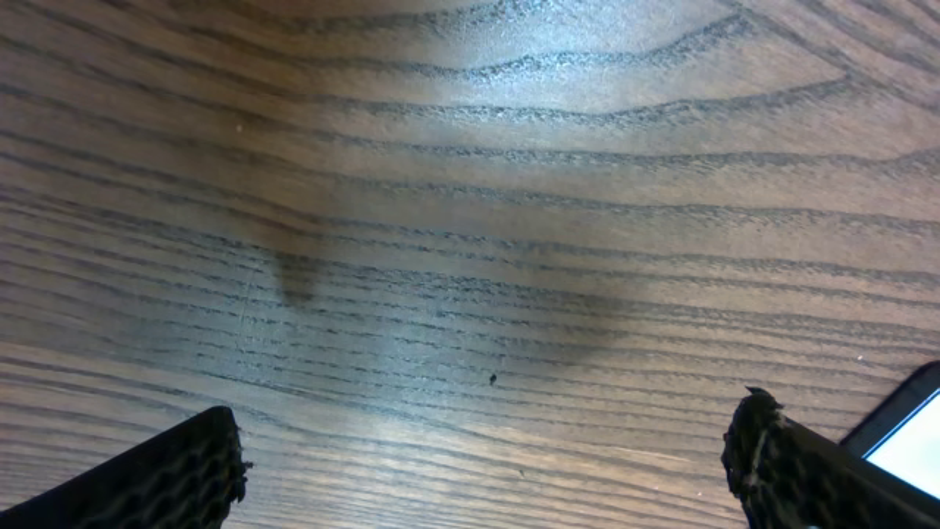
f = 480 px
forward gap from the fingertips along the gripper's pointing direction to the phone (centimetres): 5
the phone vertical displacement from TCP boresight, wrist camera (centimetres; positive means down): 5
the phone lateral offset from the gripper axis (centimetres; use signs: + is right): 15
